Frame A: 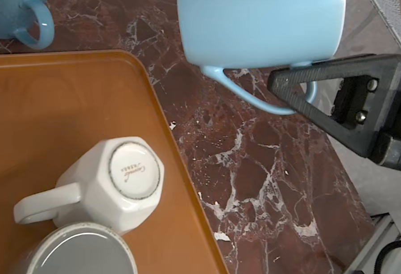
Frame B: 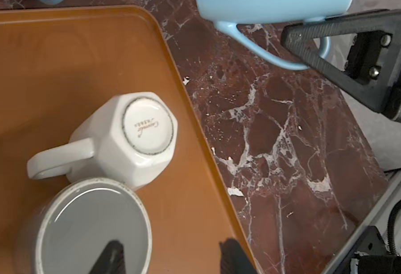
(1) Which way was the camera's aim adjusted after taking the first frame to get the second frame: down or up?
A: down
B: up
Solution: A: down
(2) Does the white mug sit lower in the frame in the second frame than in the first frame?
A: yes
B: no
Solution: B: no
